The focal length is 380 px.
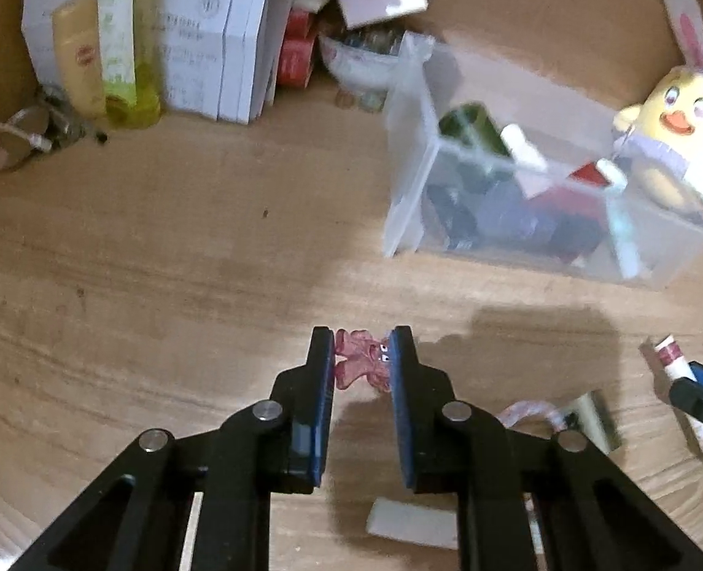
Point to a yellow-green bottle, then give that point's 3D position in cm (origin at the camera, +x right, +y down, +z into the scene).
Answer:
(125, 26), at (-15.2, -16.3, 17.0)

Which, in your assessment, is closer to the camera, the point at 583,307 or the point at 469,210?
the point at 469,210

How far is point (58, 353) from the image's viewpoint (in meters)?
0.137

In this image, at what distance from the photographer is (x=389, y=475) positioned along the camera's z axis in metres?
0.142

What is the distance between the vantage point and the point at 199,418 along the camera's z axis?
0.141 m

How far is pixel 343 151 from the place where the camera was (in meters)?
0.261

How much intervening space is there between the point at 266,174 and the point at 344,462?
17.7 cm

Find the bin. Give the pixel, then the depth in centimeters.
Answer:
[407,210], 18.4 centimeters

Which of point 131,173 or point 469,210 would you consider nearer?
point 469,210

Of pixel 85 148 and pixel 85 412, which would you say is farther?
pixel 85 148

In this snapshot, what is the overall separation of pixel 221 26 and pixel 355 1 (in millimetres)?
121

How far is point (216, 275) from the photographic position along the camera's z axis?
0.182 m

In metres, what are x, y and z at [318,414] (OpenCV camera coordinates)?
(-0.007, 0.028, 0.077)

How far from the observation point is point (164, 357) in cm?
15.2

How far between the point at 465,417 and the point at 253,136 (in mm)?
244

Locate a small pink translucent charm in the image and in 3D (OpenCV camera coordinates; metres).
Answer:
[360,361], at (0.003, 0.025, 0.124)

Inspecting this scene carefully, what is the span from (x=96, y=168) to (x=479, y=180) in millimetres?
242

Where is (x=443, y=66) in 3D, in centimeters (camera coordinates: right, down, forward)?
(7.3, -17.2, 25.6)

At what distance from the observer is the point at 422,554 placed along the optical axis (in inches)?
4.84

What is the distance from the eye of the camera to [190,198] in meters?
0.208
